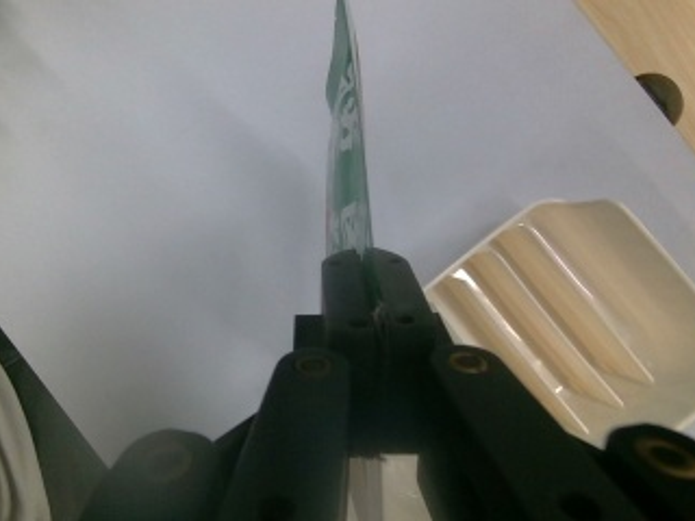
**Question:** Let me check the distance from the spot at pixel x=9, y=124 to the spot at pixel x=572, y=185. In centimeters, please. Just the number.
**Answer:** 43.5

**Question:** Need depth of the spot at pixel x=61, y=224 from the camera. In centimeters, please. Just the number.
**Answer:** 35.8

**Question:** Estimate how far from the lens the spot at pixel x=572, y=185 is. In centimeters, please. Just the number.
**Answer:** 35.7

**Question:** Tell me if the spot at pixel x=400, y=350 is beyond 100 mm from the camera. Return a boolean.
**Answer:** False

